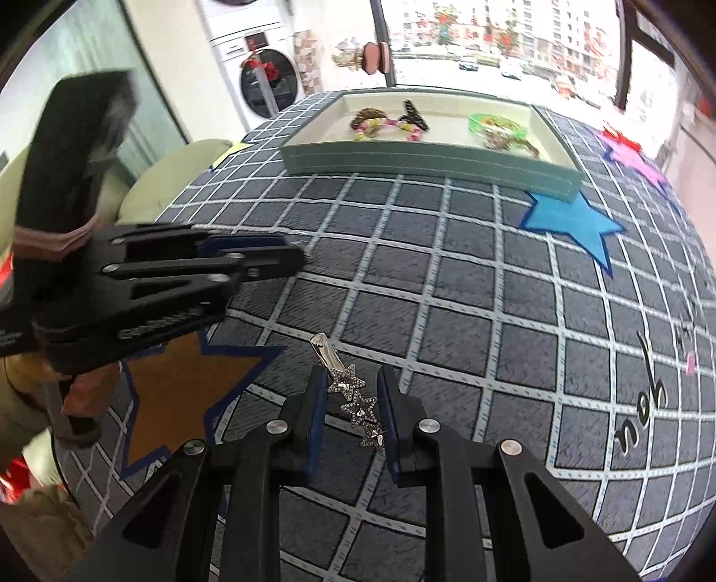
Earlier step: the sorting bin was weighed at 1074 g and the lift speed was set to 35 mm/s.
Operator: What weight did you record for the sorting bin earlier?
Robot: 1074 g
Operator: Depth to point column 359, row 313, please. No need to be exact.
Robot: 16 cm
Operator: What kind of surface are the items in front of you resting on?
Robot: They are on a dark grey table covering with a white grid pattern and coloured stars.
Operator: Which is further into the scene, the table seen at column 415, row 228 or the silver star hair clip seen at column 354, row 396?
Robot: the table
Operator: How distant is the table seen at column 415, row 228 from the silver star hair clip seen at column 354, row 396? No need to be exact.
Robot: 12 cm
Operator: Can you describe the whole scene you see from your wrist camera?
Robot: A dark grey surface with a white grid pattern and colourful stars fills most of the view, with a shallow box holding hair accessories towards the back. A sparkly clip with star shapes is at the tips of the black gripper in front, and a second black gripper held by a hand is on the left. Behind are a white front-loading machine and a bright window looking out on buildings and parked cars.
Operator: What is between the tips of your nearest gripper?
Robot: A sparkly silver star hair clip
